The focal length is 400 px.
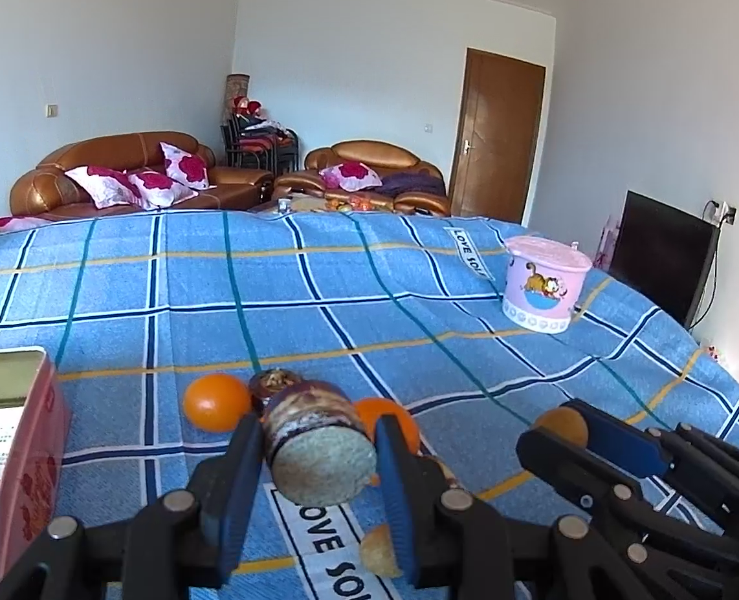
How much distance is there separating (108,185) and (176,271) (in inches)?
80.15

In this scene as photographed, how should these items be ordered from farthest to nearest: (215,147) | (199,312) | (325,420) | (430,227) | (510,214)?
(510,214), (215,147), (430,227), (199,312), (325,420)

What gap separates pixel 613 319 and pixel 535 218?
4072mm

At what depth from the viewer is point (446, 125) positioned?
390.4 cm

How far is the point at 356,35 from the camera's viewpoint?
3.610 metres

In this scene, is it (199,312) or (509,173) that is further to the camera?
(509,173)

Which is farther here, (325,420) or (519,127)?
(519,127)

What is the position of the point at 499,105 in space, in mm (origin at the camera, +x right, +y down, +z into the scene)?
(1453, -2098, 3763)

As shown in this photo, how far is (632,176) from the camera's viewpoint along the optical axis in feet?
8.010

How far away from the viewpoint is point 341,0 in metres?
3.456

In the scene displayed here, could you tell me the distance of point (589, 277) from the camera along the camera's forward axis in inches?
17.99

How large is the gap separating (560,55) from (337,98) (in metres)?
2.523

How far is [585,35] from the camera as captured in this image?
273.7 cm

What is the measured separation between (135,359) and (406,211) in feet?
9.899

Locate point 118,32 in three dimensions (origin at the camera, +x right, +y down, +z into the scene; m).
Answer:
(-1.825, -2.152, 2.075)

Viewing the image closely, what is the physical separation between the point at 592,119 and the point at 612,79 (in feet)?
1.541

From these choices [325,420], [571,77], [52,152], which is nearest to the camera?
[325,420]

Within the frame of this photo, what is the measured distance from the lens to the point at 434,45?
3582mm

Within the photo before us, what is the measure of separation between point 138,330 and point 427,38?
4.423 m

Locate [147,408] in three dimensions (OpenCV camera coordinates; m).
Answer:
(-0.136, 0.067, 0.211)

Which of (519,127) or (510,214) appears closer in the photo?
(519,127)

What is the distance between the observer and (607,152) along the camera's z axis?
2.749 metres

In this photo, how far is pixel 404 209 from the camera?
3.163m
